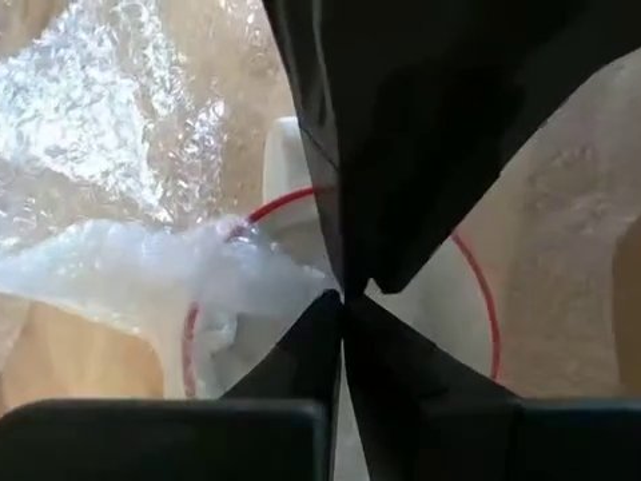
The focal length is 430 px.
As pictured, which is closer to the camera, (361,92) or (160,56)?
(361,92)

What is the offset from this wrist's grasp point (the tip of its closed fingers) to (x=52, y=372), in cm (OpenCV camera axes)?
(-11.0, 3.1, 5.2)

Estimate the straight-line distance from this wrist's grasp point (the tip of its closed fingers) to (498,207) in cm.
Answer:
12.8

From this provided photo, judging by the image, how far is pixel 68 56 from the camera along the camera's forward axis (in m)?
0.17

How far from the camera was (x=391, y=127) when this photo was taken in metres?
0.06

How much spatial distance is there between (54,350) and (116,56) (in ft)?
0.39

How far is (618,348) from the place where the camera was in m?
0.21

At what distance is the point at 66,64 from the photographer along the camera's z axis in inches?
6.57

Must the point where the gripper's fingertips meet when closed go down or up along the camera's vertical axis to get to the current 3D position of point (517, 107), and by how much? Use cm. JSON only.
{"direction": "up", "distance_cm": 3.6}

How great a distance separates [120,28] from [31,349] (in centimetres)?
13.0

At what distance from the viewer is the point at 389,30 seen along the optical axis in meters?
0.05

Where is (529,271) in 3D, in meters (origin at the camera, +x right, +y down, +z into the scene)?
(0.101, 0.015, 0.210)

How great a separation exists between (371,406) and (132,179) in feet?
0.45

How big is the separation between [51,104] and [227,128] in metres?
0.07

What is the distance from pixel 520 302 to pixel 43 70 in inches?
9.00

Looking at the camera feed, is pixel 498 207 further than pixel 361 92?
Yes

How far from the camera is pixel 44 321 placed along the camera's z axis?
16.2 cm

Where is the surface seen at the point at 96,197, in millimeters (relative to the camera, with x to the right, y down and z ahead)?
(-88, -17, 168)

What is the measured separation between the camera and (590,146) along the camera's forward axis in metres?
0.22

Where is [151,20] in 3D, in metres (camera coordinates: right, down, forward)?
(-0.069, -0.090, 0.175)

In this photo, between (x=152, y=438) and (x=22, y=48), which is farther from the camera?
(x=22, y=48)

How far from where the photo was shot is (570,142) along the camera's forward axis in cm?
21.7

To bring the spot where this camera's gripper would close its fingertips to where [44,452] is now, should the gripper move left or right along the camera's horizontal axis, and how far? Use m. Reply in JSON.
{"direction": "left", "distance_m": 0.030}

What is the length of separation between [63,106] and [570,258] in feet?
0.77

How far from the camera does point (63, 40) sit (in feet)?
0.55
